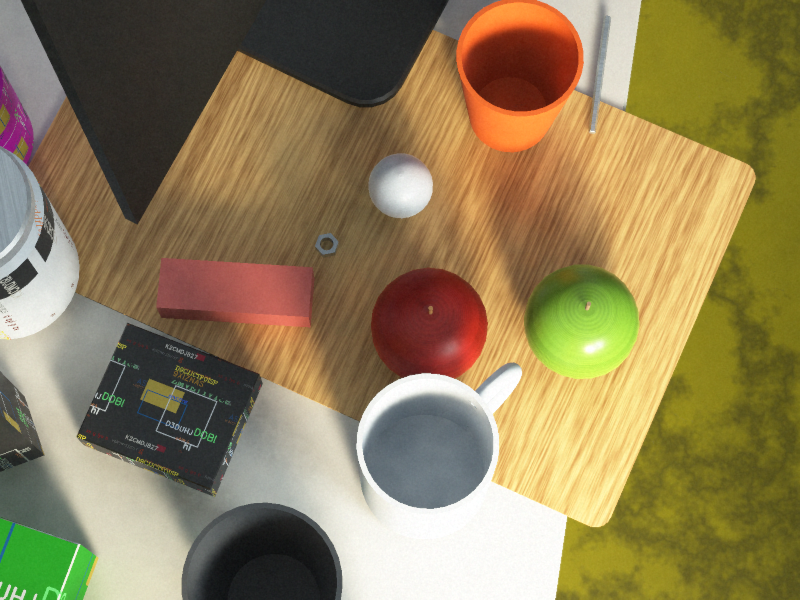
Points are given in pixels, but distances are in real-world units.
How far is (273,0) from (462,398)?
306 millimetres

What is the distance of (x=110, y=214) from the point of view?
1.11 metres

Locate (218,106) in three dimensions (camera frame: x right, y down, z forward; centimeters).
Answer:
(-11.5, -12.3, 112.6)

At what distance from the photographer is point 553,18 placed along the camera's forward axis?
1.05 metres

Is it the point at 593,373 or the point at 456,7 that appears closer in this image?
the point at 593,373

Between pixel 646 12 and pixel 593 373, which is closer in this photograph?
pixel 593 373

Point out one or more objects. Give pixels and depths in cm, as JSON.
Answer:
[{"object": "box", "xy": [170, 409], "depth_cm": 104.8}, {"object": "mug", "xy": [431, 450], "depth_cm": 106.5}]

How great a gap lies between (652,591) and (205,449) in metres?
0.90

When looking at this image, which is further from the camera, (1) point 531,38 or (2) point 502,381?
(1) point 531,38

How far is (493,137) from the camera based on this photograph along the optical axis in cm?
109.1

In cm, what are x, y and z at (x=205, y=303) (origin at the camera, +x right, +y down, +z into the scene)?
(-11.7, 0.2, 106.6)

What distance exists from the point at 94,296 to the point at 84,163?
87 mm

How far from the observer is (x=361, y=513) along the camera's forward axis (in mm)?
1062

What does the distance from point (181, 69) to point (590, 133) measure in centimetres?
29.3

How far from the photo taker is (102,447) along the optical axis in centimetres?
104.3

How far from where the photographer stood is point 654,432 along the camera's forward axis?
187.5 centimetres

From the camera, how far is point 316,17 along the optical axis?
44.55 inches

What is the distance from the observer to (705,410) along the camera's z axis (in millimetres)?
1882
